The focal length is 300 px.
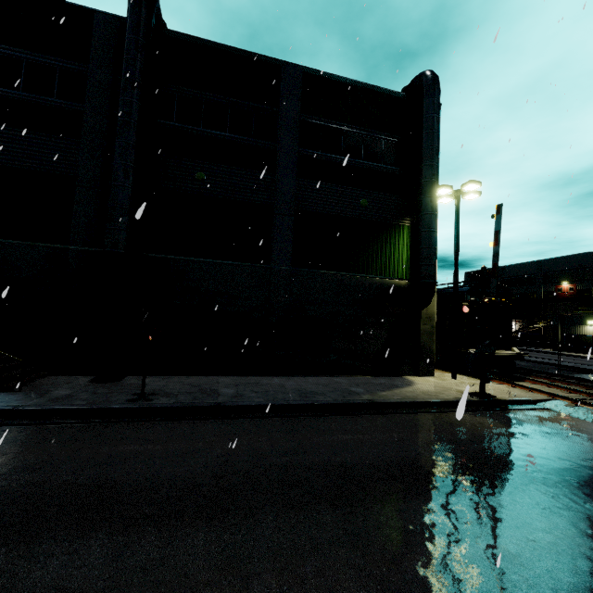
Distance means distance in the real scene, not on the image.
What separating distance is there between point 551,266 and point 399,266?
167 feet

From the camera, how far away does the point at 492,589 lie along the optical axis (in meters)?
3.39

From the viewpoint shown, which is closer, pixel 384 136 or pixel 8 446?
pixel 8 446

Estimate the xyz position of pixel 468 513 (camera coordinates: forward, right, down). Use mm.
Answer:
(4738, 2747, 3472)

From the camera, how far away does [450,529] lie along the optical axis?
435 centimetres

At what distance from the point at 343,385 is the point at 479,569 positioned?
8536 millimetres

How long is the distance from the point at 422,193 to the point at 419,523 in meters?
14.0

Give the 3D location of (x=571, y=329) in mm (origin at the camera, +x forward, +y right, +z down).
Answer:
(39375, 36483, 4368)

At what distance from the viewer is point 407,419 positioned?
30.3ft

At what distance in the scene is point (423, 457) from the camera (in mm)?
6664

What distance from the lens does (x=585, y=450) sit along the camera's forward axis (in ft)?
24.7

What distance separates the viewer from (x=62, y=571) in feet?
10.9

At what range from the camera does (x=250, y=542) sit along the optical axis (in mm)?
3893

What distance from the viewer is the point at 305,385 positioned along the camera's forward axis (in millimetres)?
11812

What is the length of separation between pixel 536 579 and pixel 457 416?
14.9 ft

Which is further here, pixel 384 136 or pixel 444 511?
pixel 384 136

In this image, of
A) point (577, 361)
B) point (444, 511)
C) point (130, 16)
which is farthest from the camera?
point (577, 361)

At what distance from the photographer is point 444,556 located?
384cm

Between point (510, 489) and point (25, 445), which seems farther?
point (25, 445)

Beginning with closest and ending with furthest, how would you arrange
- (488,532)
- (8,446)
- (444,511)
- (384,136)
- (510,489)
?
1. (488,532)
2. (444,511)
3. (510,489)
4. (8,446)
5. (384,136)

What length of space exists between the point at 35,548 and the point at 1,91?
1591 cm

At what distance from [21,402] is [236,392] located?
583 centimetres

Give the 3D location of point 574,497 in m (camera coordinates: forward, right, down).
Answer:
(5.39, 5.04, 3.64)
